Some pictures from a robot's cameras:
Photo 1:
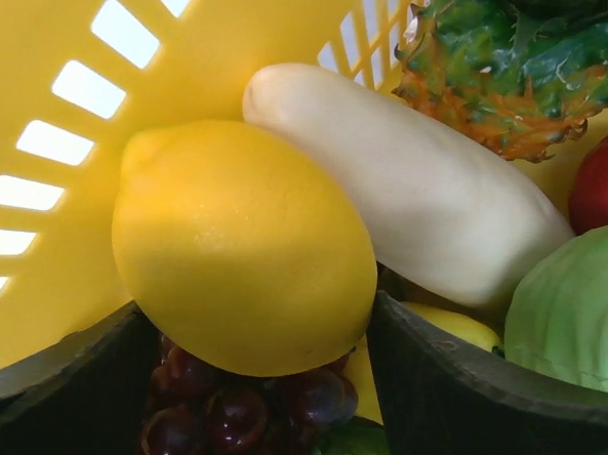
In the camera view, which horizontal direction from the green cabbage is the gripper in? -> Left.
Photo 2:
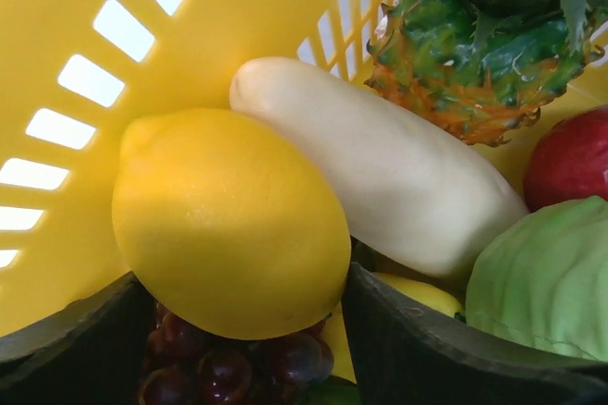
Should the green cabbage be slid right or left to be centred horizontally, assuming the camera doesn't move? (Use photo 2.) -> Left.
